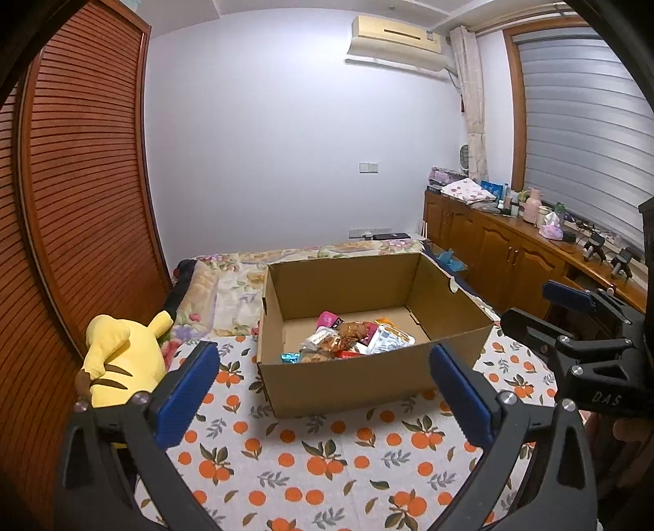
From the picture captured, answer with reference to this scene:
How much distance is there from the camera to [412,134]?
6.275 ft

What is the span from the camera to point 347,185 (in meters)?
2.051

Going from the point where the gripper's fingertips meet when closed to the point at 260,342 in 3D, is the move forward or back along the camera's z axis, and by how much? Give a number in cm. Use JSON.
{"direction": "forward", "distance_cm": 13.6}

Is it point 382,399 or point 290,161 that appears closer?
point 382,399

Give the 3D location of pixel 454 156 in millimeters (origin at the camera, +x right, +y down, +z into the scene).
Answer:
(1268, -1128, 2051)

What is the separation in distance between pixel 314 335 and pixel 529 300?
4.691 ft

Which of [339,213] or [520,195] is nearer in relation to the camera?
[520,195]

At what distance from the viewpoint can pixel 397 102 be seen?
1761 mm

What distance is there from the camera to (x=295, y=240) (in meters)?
2.202

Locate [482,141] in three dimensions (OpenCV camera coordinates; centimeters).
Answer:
(133.3, -109.5, 160.9)

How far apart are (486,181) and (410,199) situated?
750 millimetres

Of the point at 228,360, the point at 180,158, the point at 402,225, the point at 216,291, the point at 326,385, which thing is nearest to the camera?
the point at 326,385

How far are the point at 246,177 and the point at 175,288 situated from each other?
4.075 feet

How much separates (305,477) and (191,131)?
2194mm

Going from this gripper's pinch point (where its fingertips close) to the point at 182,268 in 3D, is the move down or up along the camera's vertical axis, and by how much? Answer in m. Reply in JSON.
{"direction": "up", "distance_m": 0.047}

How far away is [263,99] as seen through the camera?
1.589m

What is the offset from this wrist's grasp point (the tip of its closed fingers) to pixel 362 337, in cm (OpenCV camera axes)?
(6.2, 7.5, 27.8)

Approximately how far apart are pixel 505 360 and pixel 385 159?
200.5 centimetres

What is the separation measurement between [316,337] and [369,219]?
1.985 m

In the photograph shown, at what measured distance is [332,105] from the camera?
5.607 ft

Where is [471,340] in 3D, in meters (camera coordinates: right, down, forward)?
(0.190, 0.090, 0.278)

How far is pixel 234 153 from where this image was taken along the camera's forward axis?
1.752 meters

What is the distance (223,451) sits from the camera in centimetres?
24.1

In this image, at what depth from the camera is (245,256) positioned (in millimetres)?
1378

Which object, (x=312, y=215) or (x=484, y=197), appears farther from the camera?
(x=312, y=215)

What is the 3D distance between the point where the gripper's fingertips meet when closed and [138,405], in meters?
0.097

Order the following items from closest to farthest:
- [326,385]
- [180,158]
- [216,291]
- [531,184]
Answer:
1. [326,385]
2. [216,291]
3. [531,184]
4. [180,158]
